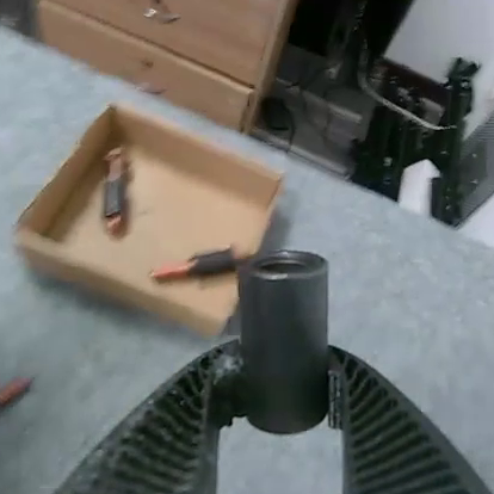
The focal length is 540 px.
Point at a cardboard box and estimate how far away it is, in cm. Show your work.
Pixel: (199, 199)
Opposite edges: (113, 297), (180, 131)
Apparent span = √((180 - 113)² + (297 - 131)²) = 179 px
Physical span ≈ 14.6 cm
Depth = focal length × physical span / apparent span = 540 × 14.6 / 179 = 44.0 cm
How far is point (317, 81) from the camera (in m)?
1.472
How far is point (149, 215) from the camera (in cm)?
43.6
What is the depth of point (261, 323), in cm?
11.6
